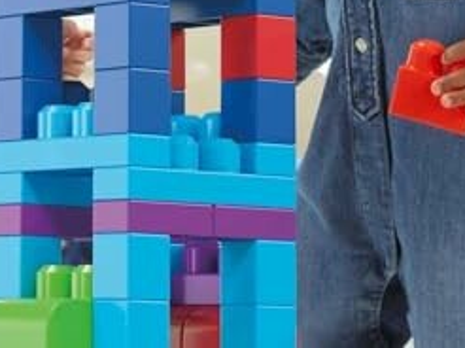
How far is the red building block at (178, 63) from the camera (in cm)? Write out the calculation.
Edges: (178, 27), (178, 91)
Actual span ≈ 4.6 cm
Span in pixels = 91 − 27 = 64 px
Focal length ≈ 2510 px
Distance from the camera = focal length × actual span / span in pixels = 2510 × 4.6 / 64 = 180.4 cm
